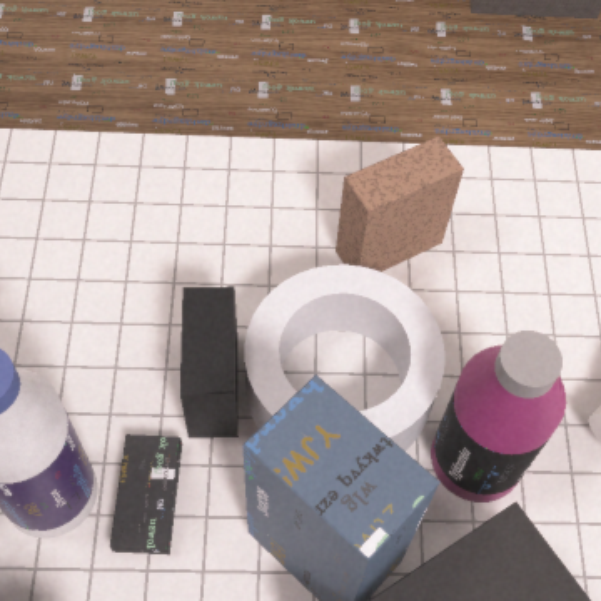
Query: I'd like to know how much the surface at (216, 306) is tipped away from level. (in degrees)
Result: 0
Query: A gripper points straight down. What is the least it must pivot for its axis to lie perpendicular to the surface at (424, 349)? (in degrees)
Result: 0
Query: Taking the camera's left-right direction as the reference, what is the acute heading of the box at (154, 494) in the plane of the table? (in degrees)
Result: 87
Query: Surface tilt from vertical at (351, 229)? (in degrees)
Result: 0
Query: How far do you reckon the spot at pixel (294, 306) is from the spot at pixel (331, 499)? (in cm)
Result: 17
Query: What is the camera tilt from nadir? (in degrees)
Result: 29
